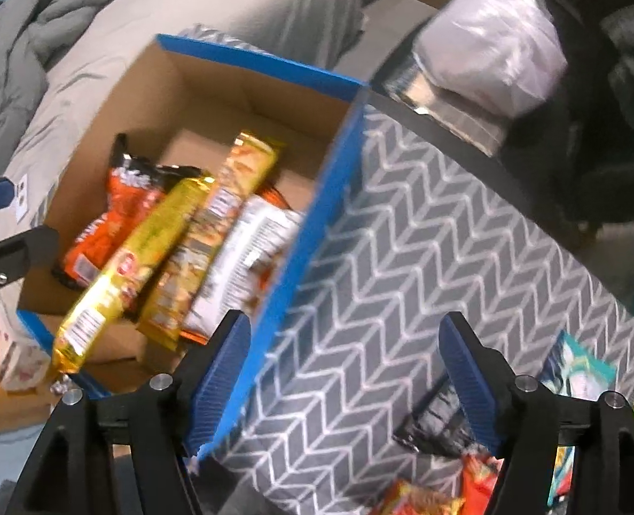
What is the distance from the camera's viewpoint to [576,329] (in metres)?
0.259

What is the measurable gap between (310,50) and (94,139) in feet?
3.050

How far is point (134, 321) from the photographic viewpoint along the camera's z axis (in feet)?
1.011

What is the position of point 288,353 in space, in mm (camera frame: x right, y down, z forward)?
(-26, 87, 289)

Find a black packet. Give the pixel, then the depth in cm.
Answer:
[434, 417], 24.5 cm

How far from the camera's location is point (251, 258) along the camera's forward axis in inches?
9.79

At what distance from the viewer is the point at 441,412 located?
0.804 ft

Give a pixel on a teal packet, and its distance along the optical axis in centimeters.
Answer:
[578,369], 24.0 centimeters

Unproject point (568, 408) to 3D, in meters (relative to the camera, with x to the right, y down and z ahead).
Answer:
(0.065, 0.042, 0.062)

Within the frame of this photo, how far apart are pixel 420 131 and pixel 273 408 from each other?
13.39 inches

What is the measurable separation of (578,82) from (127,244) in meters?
0.826

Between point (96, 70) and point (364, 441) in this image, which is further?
point (96, 70)

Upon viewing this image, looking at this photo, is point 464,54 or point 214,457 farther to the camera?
point 464,54

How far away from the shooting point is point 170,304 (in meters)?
0.274

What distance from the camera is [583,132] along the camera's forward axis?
1.449 ft

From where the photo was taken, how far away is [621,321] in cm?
24.9

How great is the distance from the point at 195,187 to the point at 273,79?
0.377 ft

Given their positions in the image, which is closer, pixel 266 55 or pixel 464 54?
pixel 266 55

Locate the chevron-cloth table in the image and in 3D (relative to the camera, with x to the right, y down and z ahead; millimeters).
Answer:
[413, 235], at (88, -19, 293)

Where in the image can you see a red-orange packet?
[413, 513]

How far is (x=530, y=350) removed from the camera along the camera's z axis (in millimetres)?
264
